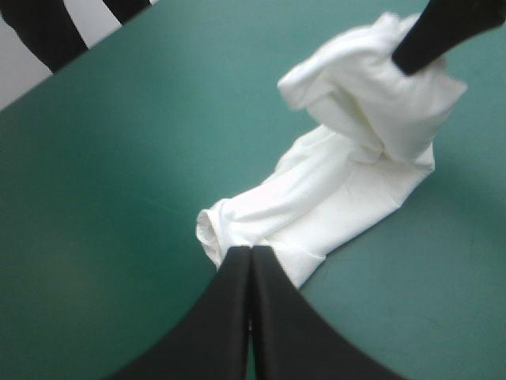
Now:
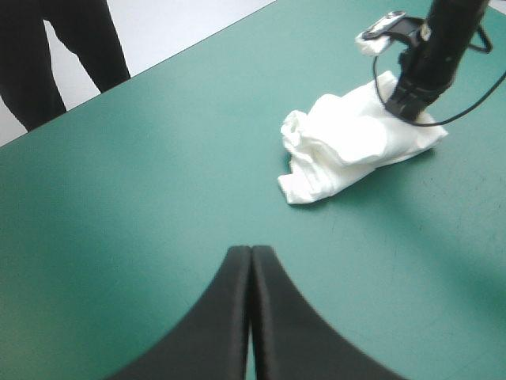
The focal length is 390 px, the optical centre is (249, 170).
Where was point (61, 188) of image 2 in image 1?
[82, 146]
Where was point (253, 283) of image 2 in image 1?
on the gripper
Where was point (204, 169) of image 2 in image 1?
[239, 120]
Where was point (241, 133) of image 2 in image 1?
[282, 73]
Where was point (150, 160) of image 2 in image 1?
[177, 111]
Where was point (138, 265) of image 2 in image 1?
[172, 235]
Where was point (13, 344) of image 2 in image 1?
[47, 321]
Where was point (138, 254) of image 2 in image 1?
[171, 222]
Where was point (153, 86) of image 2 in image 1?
[175, 18]
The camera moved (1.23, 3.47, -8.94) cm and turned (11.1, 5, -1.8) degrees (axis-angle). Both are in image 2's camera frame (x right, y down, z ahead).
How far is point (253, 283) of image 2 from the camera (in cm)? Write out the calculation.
Same point in image 1: it moves with the camera, so can't triangulate
Depth by eye: about 9.6 cm
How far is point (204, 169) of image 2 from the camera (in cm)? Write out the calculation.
Same point in image 1: (239, 120)
Lens distortion: small
Corrected for the turn = (239, 120) rotated by (-11.1, -5, 1.8) degrees = (205, 195)
Parallax in y = 195 - 169 = 26 px
Pixels from centre = 195 - 170 = 25 px
Depth = (focal length * move down - pixels from centre * move ahead) / parallax = (390 * 3.47 - 25 * (-8.94)) / 26 = (1353.3 - (-223.5)) / 26 = 1576.8 / 26 = 60.6 cm
